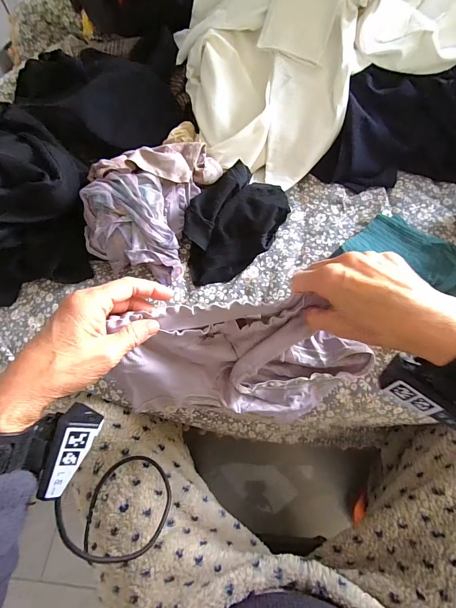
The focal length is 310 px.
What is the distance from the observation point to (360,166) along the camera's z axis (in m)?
0.48

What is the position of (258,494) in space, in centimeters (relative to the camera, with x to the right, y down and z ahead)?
(15.0, 94.1, 152.5)

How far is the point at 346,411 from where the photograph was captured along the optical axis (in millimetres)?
406

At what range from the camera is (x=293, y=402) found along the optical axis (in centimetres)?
36.6

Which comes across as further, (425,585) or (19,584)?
(19,584)

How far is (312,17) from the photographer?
0.46 meters

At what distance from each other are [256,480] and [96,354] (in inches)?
60.66

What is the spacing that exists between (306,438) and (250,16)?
0.68 m

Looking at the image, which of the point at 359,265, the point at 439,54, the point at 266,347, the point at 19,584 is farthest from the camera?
the point at 19,584

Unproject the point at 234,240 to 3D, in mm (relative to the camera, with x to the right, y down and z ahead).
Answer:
(9, -89, 430)

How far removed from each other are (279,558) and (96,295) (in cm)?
38.7

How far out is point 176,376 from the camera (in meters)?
0.33

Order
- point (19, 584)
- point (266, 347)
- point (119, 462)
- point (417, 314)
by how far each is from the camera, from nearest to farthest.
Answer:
point (417, 314), point (266, 347), point (119, 462), point (19, 584)

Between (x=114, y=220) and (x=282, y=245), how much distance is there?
0.23 metres

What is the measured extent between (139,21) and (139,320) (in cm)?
62.6

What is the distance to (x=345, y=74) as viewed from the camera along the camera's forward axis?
0.45 meters

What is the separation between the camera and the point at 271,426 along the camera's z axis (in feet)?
1.54

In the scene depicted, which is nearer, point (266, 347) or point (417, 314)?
point (417, 314)

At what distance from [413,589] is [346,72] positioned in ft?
2.18

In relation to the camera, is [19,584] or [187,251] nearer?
[187,251]

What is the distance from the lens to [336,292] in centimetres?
25.2

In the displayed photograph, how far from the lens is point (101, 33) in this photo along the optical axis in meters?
0.65

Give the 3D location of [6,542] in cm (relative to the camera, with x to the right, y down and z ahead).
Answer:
(-16.1, 17.3, 22.4)
